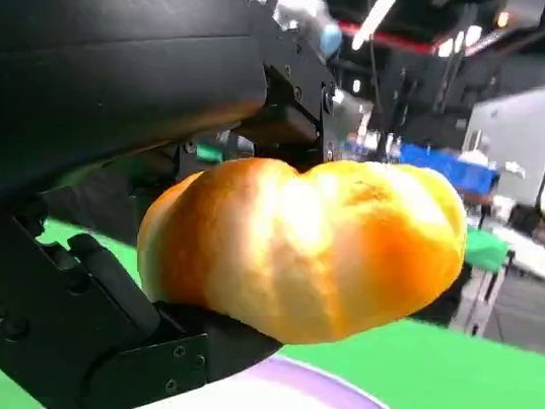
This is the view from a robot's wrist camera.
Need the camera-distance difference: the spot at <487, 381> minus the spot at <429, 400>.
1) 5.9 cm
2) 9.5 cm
1)
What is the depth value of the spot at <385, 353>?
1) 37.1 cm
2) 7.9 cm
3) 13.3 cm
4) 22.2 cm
1)
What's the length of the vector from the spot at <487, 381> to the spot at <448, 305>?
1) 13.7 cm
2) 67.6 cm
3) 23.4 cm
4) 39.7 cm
2)
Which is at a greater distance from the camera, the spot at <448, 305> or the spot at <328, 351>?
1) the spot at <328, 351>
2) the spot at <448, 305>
2)
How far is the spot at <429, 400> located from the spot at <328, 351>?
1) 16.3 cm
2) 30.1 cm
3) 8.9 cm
3)
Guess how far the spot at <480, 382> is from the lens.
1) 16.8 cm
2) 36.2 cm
2)
